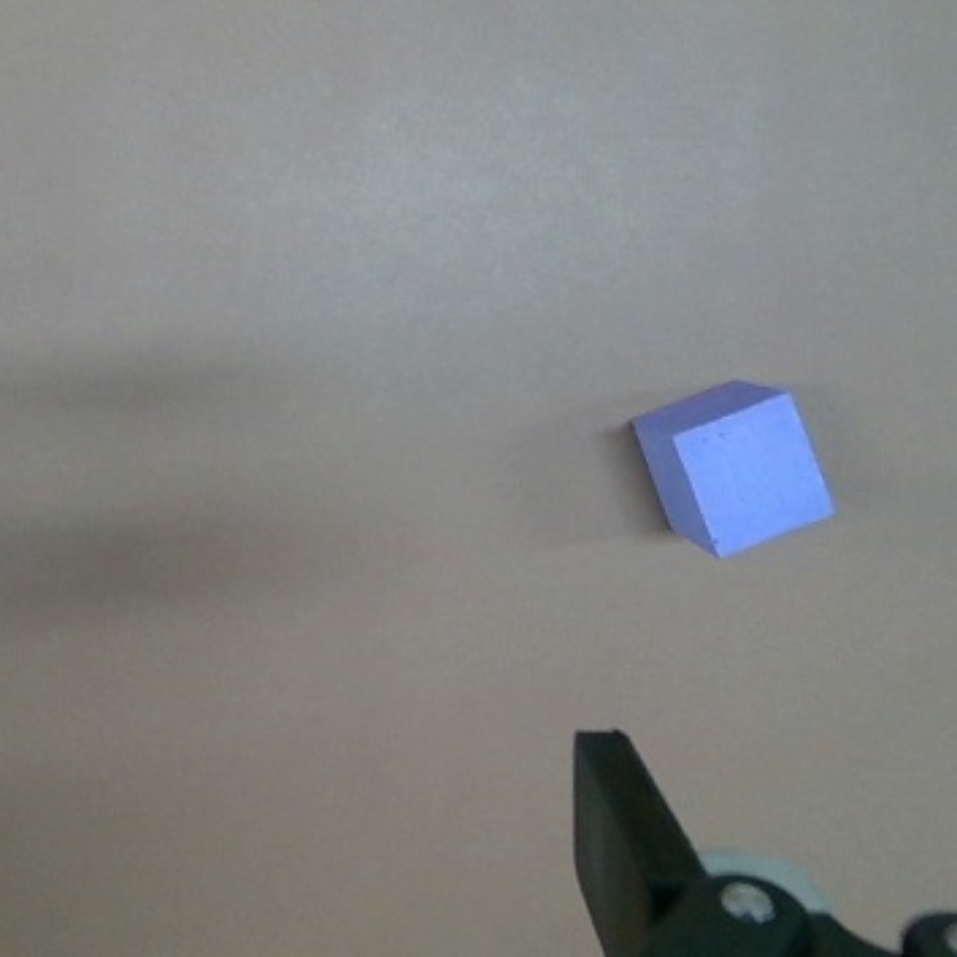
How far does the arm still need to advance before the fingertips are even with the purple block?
30.6 cm
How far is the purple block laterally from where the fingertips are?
right: 19.1 cm
